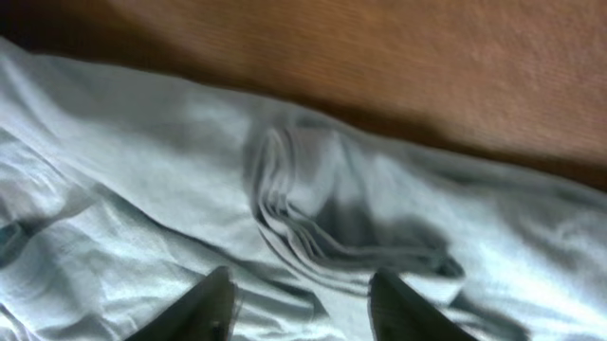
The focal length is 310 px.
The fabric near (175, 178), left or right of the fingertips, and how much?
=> left by 5.5 centimetres
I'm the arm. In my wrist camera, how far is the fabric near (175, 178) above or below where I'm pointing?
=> up by 1.2 centimetres
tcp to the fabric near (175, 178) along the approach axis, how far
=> 4.8 centimetres
